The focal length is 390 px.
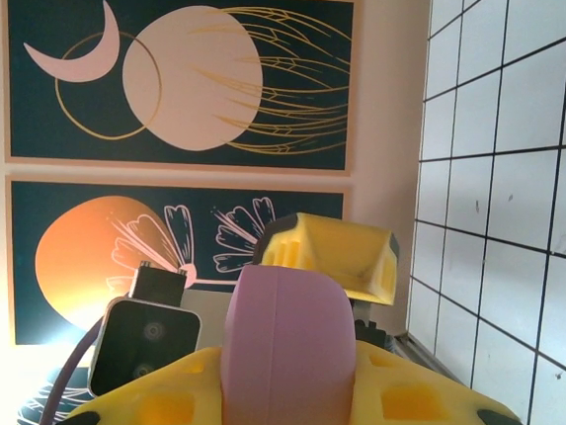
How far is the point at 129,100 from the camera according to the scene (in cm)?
70.2

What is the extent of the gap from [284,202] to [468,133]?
0.336 m

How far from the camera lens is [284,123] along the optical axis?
0.732m

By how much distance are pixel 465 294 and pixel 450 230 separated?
94 millimetres

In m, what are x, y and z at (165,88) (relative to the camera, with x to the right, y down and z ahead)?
(-0.213, -0.224, 0.708)

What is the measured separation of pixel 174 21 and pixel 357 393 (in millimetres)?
764

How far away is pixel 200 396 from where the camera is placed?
6.8 centimetres

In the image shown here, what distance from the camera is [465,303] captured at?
0.513 metres

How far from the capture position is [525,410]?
1.301 feet

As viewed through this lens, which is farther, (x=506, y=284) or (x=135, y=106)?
(x=135, y=106)

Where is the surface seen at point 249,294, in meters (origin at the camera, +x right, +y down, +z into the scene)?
(-0.007, 0.016, 0.076)

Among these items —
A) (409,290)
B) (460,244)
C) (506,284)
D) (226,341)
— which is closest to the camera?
(226,341)

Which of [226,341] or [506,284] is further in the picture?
[506,284]

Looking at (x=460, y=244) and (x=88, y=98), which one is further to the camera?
(x=88, y=98)

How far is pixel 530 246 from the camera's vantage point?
0.401m

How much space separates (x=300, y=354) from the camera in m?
0.070

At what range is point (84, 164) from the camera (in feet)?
2.295

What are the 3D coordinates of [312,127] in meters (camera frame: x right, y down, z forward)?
(0.055, -0.157, 0.736)

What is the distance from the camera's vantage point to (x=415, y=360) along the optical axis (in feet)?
2.160

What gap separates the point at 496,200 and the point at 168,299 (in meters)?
0.418

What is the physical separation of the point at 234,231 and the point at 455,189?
0.388m

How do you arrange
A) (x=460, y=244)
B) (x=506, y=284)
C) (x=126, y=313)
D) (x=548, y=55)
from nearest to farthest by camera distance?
1. (x=126, y=313)
2. (x=548, y=55)
3. (x=506, y=284)
4. (x=460, y=244)

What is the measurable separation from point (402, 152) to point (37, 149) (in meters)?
0.667
